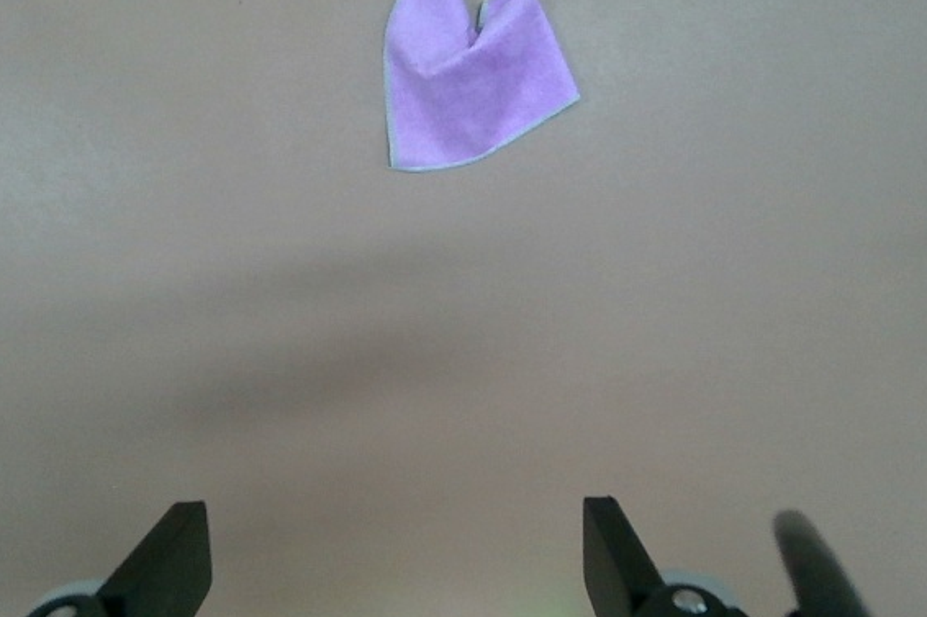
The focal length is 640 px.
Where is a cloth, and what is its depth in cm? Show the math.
Location: (470, 84)
Edge pixels: (386, 47), (554, 38)
Size in the image = sqrt((554 - 386)**2 + (47 - 38)**2) = 168 px
Real size ~ 15.2 cm
Distance from the camera = focal length * real size / size in the image = 640 * 15.2 / 168 = 57.9 cm
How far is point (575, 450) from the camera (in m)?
0.648
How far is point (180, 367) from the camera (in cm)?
63.0
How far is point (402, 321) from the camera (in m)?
0.621
